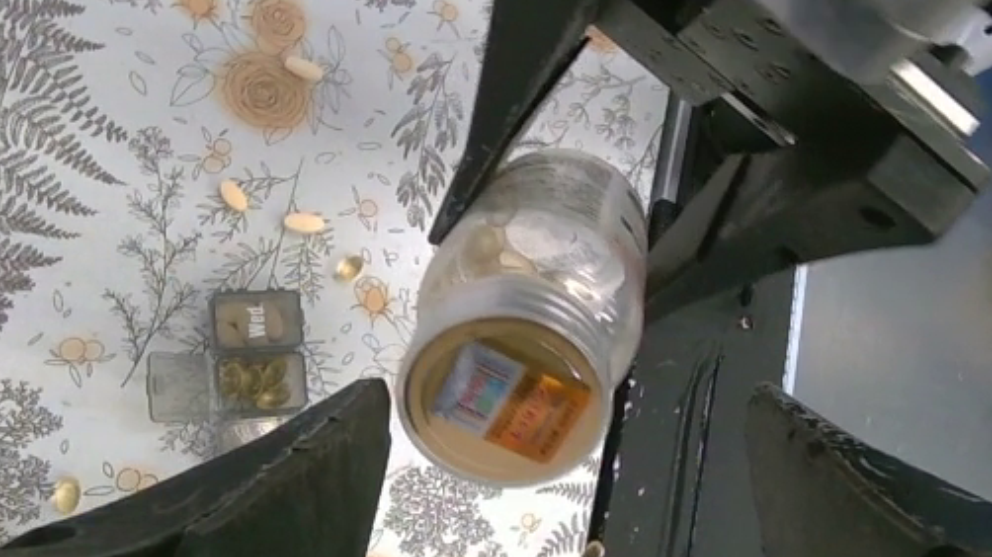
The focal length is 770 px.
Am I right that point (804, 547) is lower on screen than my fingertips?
Yes.
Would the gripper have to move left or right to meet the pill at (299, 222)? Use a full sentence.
From the hand's current position, the pill at (299, 222) is to the left.
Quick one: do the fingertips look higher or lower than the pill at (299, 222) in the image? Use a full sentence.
The fingertips are lower in the image.
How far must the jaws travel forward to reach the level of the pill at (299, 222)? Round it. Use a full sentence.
Measured along the approach axis, the fingertips are short of the pill at (299, 222) by 19 centimetres.
